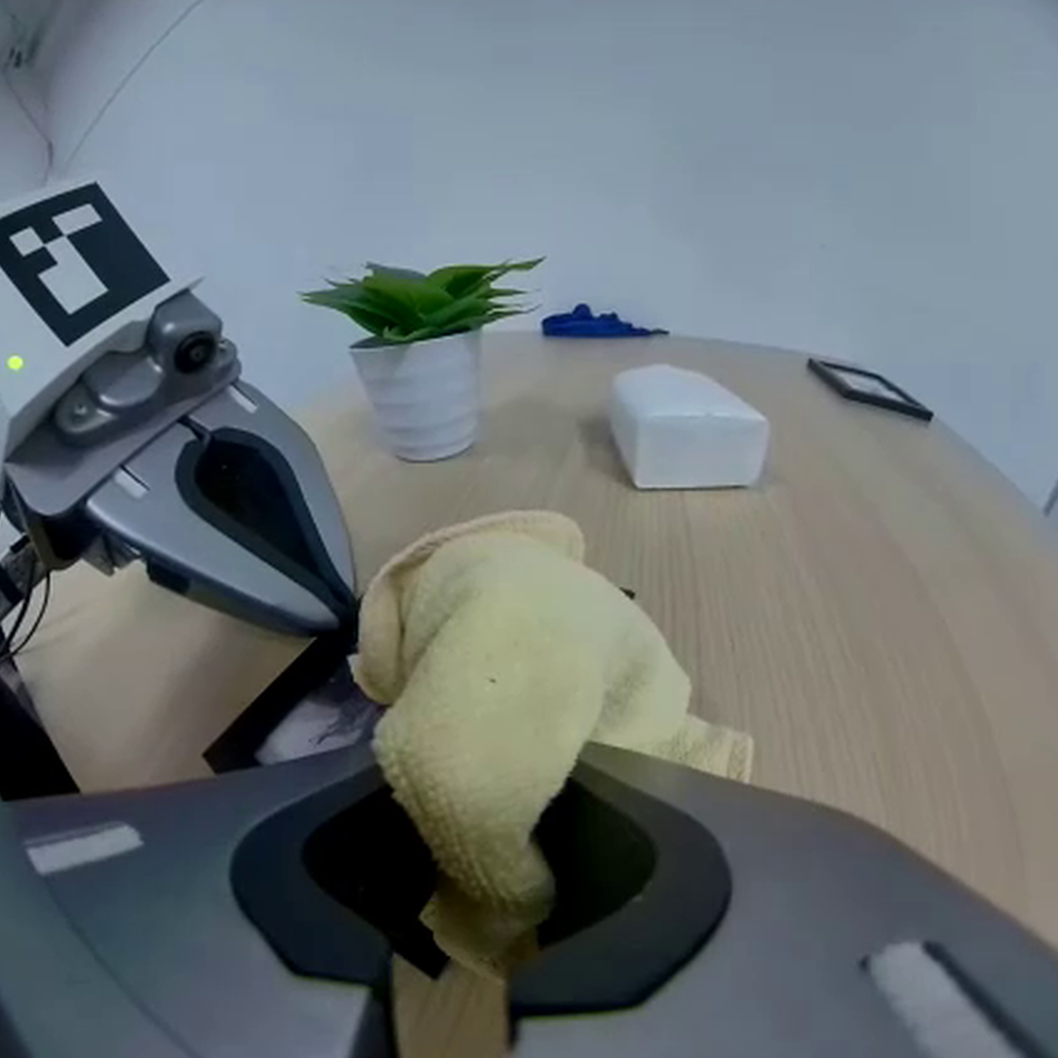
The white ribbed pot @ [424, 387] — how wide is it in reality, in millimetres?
84
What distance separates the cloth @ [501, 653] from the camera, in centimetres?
7.7
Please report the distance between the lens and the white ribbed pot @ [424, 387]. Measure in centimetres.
26.1
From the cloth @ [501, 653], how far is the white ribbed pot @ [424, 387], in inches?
9.4
